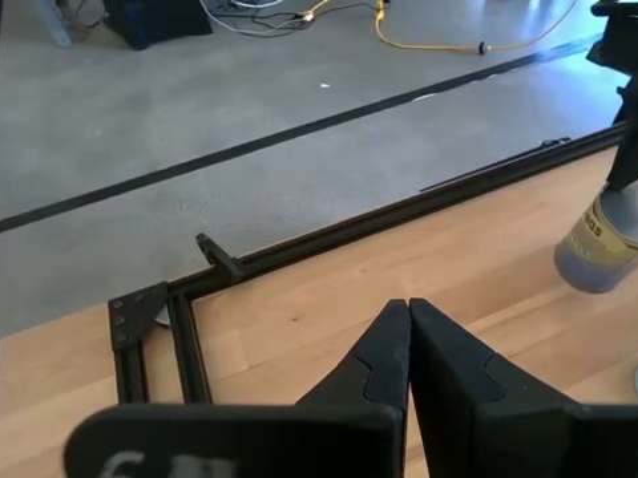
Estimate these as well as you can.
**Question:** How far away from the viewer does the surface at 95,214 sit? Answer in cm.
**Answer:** It's roughly 179.3 centimeters from the lens.

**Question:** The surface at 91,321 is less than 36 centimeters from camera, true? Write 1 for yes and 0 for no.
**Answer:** 0

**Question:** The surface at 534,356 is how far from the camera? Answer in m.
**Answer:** Roughly 0.401 meters.

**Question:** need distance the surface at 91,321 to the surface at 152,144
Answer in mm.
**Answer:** Close to 1711 millimeters.

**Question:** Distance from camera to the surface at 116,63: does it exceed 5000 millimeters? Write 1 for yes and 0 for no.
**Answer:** 0

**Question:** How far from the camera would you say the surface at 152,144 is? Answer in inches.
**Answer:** 80.1 inches.

